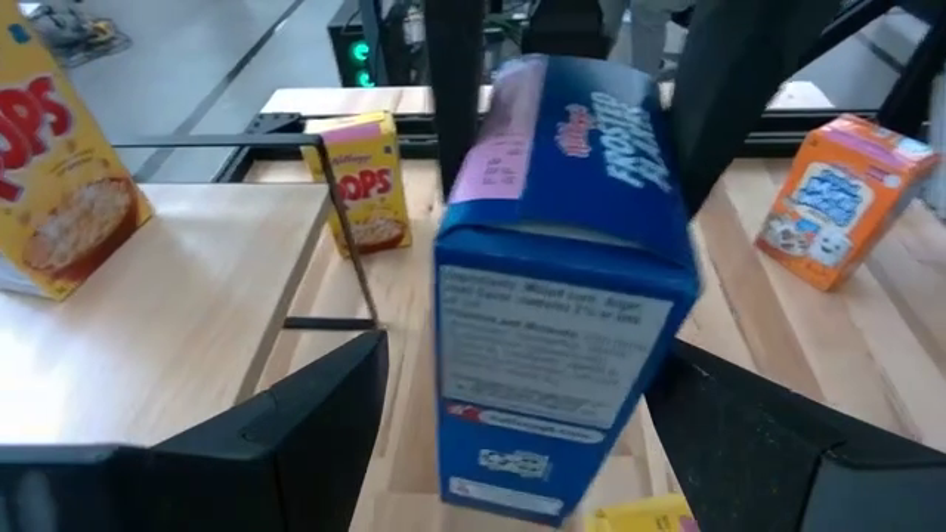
Does the orange cereal box seen at [862, 167] lie on the left-hand or right-hand side of the gripper? Answer: right
Along the approach direction, how far is the orange cereal box seen at [862, 167] past the fingertips? I need it in m. Number only. Answer: 0.250
Tell me the up/down offset of the orange cereal box seen at [862, 167] relative to the end effector's line of sight in the wrist image. I need it in m. Number only. Use signs: + is down. Answer: -0.008
